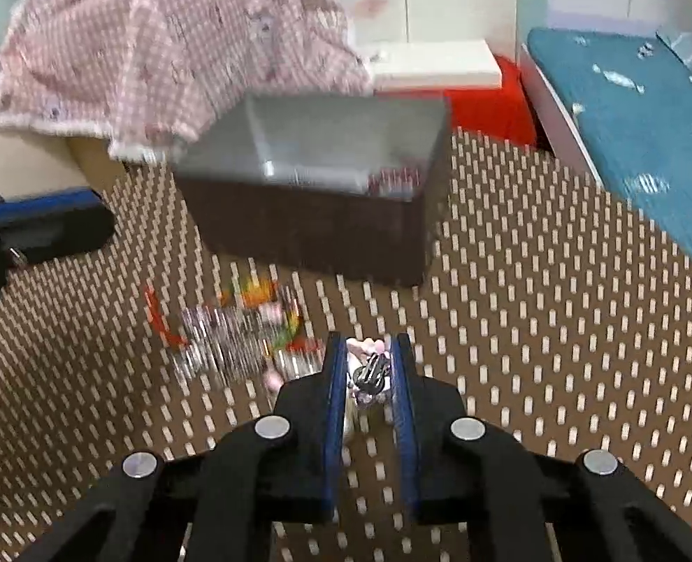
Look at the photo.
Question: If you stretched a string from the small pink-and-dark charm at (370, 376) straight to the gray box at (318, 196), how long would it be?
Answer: About 3.7 inches.

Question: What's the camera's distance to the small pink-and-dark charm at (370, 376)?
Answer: Somewhere near 5.4 inches.

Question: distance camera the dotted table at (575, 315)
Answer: Roughly 8.0 inches from the viewpoint.

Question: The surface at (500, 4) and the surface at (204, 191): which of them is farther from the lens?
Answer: the surface at (500, 4)

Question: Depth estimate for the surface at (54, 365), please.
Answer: Looks like 9.0 inches.

